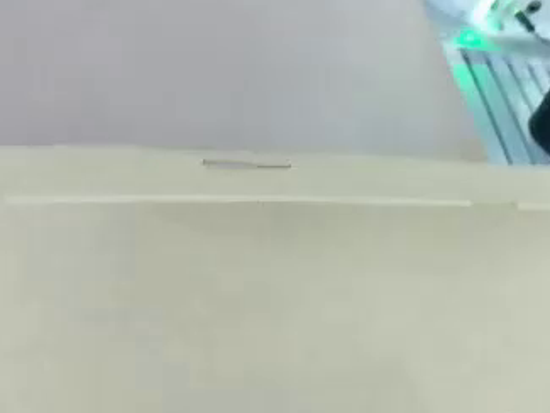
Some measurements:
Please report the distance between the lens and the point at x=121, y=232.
The depth is 164 millimetres.
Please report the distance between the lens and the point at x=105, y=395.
The depth is 143 millimetres.
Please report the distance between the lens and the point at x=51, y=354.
The depth is 146 millimetres.
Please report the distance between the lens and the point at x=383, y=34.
The depth is 438 millimetres.
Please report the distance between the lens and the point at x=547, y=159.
The depth is 606 millimetres.
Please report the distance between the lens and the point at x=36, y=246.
The depth is 159 millimetres.
